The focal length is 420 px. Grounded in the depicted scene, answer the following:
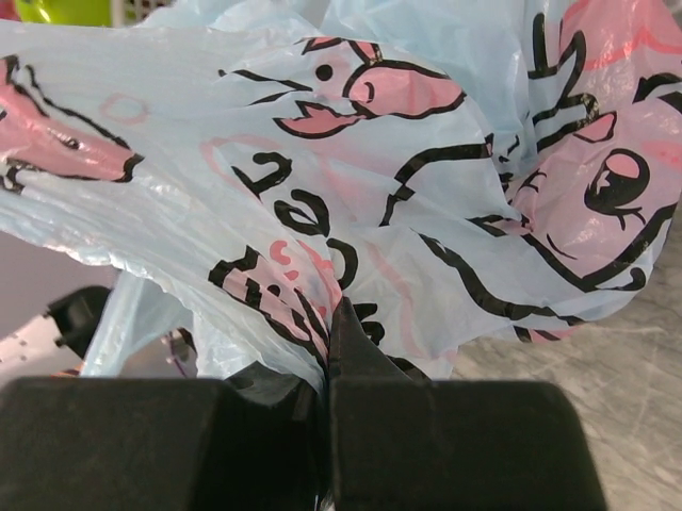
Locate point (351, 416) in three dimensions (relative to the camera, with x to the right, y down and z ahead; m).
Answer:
(0.000, 0.013, 0.032)

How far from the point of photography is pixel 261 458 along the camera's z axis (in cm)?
4.9

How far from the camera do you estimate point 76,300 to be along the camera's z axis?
52.3cm

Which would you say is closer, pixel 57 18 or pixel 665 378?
pixel 665 378

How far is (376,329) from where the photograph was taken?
14.0 centimetres

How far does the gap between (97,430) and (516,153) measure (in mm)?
191

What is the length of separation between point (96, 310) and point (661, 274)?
0.57m

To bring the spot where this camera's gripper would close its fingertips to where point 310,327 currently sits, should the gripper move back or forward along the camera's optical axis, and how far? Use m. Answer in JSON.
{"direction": "back", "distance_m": 0.040}

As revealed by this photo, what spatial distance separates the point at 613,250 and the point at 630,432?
0.417ft

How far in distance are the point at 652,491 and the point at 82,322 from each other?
567 mm

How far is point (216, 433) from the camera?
0.111 feet

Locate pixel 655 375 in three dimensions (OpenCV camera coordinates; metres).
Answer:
(0.157, 0.062, 0.212)

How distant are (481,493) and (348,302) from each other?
106 millimetres

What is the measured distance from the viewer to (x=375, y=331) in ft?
0.46

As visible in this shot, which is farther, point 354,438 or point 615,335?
point 615,335

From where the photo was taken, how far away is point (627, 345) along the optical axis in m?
0.22

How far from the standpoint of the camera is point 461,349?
292 mm

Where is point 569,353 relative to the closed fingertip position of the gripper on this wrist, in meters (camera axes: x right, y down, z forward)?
(0.133, 0.040, 0.091)

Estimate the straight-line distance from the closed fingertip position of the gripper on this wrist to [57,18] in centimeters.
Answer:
32.1

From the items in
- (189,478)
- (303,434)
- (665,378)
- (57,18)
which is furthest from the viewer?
(57,18)

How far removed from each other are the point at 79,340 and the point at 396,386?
1.884 feet

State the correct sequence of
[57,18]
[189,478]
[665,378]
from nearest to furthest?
[189,478], [665,378], [57,18]

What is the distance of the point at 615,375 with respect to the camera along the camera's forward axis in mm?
225

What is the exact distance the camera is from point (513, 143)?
18.7cm

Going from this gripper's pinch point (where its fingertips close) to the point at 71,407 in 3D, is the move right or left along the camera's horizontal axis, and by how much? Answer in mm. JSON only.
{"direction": "left", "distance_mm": 17}

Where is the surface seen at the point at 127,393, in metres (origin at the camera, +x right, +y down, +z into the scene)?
(-0.018, 0.011, 0.033)

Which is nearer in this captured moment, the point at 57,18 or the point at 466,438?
the point at 466,438
